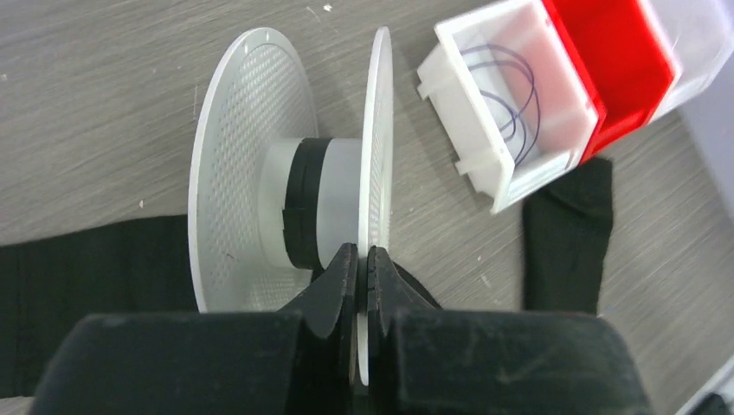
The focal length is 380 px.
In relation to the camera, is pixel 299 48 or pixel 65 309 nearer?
pixel 65 309

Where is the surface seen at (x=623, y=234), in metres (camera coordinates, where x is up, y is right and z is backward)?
(-0.031, 0.316, -0.456)

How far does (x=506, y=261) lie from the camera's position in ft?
1.34

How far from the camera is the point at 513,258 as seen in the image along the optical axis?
16.17 inches

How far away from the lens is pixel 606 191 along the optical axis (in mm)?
440

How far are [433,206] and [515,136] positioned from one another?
132 mm

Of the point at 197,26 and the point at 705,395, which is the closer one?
the point at 197,26

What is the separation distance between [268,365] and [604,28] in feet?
1.76

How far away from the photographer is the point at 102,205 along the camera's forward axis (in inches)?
12.20

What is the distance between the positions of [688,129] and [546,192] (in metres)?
0.27

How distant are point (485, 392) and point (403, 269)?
34.0 centimetres

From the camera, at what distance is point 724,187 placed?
20.09 inches

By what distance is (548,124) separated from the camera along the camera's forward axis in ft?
1.33

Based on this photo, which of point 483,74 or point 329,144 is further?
point 483,74

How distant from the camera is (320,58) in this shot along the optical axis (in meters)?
0.38

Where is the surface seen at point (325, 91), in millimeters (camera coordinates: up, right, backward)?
(119, -42, -374)

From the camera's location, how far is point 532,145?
1.386 ft
